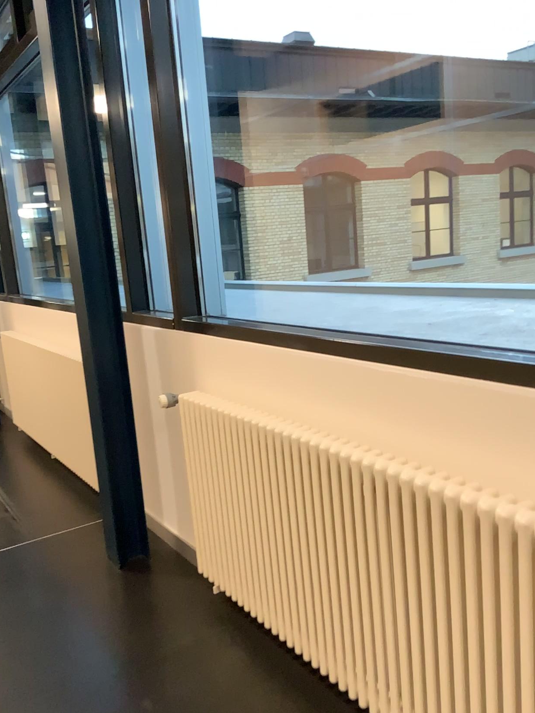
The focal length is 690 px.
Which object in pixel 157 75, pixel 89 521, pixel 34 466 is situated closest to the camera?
pixel 157 75

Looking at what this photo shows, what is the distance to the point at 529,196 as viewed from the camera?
468 centimetres

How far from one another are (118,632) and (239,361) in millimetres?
1105

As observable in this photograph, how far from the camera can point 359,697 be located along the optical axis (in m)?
1.91

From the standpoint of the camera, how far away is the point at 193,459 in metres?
2.60

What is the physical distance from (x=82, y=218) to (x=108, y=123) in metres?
0.53

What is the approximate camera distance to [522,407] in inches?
56.1

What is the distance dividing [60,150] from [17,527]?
1.99 metres

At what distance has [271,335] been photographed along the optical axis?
2.22 metres

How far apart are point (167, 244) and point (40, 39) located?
935 mm

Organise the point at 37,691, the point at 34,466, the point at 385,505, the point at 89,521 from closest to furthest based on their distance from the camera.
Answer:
the point at 385,505 → the point at 37,691 → the point at 89,521 → the point at 34,466

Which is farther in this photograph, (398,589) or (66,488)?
(66,488)

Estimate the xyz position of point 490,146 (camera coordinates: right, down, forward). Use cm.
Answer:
(151, -142, 473)

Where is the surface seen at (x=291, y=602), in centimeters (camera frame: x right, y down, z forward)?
(7, 77, 215)

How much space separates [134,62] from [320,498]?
1.93 meters

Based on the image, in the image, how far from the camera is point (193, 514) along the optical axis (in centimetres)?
267

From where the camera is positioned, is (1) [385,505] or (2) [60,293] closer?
(1) [385,505]

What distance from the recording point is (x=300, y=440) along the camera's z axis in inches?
76.1

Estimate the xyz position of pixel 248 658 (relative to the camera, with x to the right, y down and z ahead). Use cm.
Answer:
(-6, 102, 231)

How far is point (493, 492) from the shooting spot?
149 centimetres

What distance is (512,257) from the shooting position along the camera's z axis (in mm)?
4798

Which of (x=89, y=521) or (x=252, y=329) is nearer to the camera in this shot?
(x=252, y=329)

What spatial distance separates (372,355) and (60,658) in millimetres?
1570
